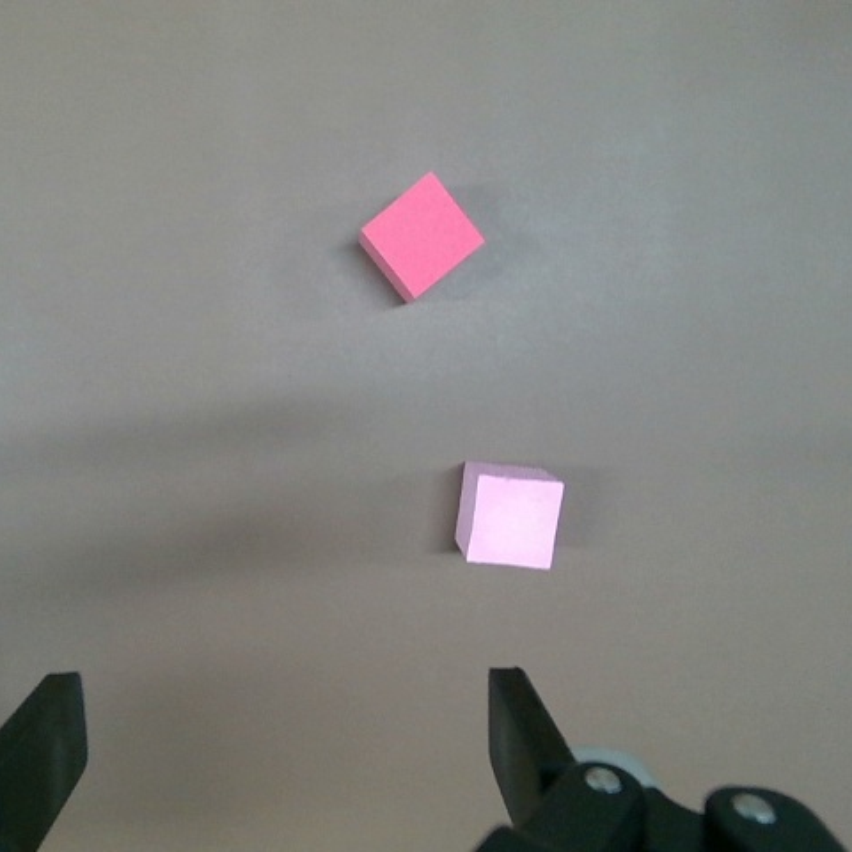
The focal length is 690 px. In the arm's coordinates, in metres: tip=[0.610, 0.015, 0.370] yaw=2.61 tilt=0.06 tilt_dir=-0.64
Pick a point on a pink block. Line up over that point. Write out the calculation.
Pink block: pixel (423, 235)
Where the gripper would land: (342, 452)
Gap right in the picture ≈ 0.058 m
Gap up in the picture ≈ 0.155 m
Picture right, in the arm's axes = (cos(yaw), sin(yaw)) = (cos(2.61), sin(2.61)) = (-0.862, 0.507)
Picture up, in the arm's axes = (-sin(yaw), cos(yaw)) = (-0.507, -0.862)
Move = gap right × picture right + gap up × picture up = 0.058 × (-0.862, 0.507) + 0.155 × (-0.507, -0.862) = (-0.129, -0.104) m
Target = tip + move = (0.610, 0.015) + (-0.129, -0.104) = (0.481, -0.089) m
Distance to move = √((-0.129)² + (-0.104)²) = 0.166 m
Already lined up (within 0.02 m)? 0.166 ≥ 0.02, so no
